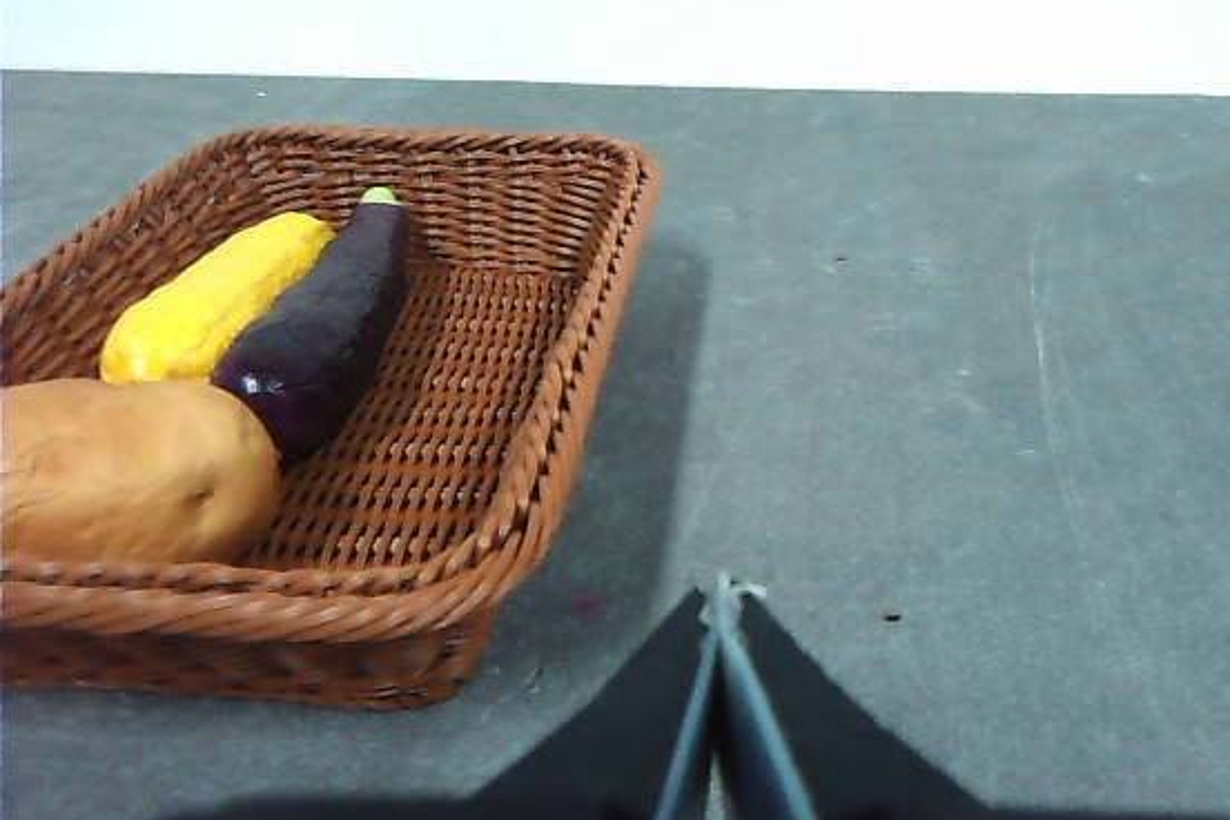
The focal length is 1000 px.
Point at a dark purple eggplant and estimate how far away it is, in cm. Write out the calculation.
Location: (324, 330)
Opposite edges: (290, 288), (374, 364)
Size in pixels = √((374 - 290)² + (364 - 288)²) = 113 px
Physical size ≈ 4.0 cm
Depth = focal length · physical size / size in pixels = 1000 · 4.0 / 113 = 35.4 cm
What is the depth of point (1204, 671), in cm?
28.1
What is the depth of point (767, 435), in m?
0.371
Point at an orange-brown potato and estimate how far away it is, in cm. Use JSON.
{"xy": [128, 471], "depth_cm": 24.4}
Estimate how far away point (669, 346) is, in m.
0.422
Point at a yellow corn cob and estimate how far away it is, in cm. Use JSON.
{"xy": [215, 295], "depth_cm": 33.7}
